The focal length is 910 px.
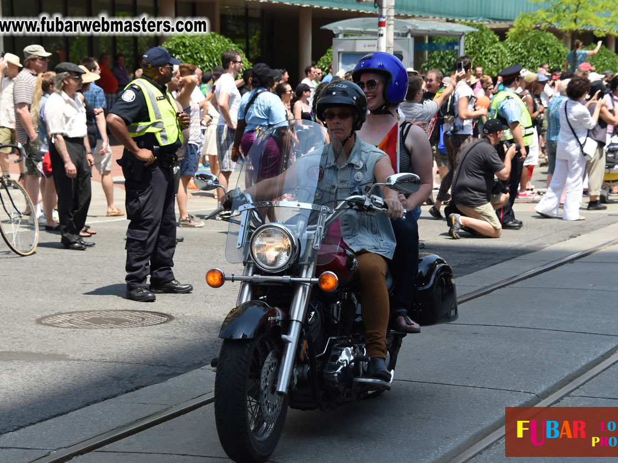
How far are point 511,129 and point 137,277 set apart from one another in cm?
663

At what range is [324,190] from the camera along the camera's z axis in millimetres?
4413

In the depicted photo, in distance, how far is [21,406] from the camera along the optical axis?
4904mm

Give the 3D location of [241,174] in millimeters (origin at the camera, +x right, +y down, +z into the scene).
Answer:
(-332, -280, 4497)

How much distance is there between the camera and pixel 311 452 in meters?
4.25

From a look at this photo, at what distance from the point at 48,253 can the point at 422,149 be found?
5.65 metres

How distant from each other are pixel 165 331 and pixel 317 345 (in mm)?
2538

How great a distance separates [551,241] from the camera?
10743 millimetres

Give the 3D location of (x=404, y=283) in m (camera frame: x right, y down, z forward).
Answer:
(0.51, 0.28, 4.90)

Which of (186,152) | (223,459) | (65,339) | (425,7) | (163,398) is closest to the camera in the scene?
(223,459)

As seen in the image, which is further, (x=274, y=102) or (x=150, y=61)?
(x=274, y=102)

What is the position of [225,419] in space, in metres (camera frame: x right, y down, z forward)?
(-0.35, 0.79, 3.82)

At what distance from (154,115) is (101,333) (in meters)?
1.94

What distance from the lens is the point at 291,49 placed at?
36.0 m

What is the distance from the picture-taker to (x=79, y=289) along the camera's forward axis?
26.4ft

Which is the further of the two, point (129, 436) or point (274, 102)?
point (274, 102)

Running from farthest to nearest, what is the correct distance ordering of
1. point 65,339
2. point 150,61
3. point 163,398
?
point 150,61
point 65,339
point 163,398

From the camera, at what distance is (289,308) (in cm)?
426

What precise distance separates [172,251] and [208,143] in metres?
7.42

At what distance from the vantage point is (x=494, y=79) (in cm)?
2864

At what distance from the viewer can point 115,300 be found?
766 cm

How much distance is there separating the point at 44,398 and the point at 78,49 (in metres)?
23.2

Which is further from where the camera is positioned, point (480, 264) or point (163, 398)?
point (480, 264)
